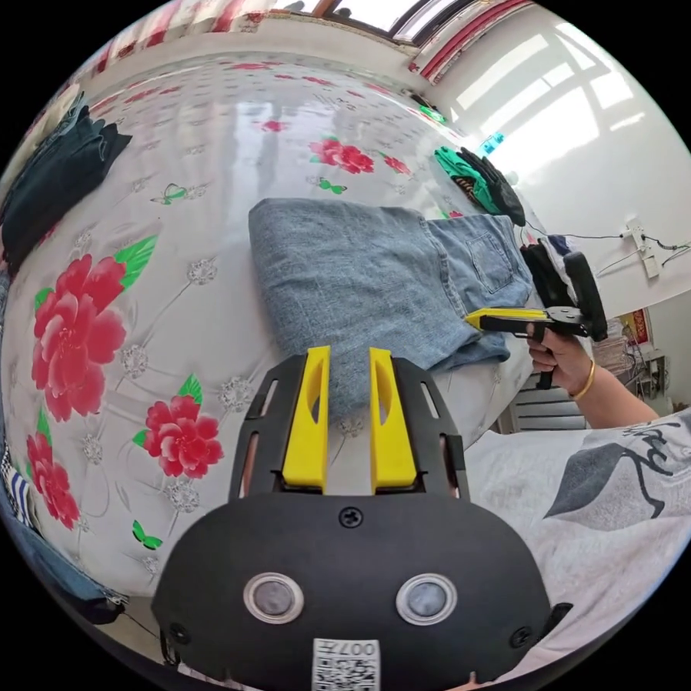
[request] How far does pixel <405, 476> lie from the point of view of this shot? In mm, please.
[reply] Estimated at 60 millimetres.
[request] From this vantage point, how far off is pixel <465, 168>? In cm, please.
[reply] Around 52.4 centimetres.
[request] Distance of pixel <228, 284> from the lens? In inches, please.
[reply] Looks like 9.3 inches.
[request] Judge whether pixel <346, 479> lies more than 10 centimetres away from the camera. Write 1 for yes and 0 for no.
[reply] 1
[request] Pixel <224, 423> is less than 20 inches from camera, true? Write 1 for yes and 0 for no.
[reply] 1
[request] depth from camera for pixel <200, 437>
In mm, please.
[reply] Roughly 186 millimetres.
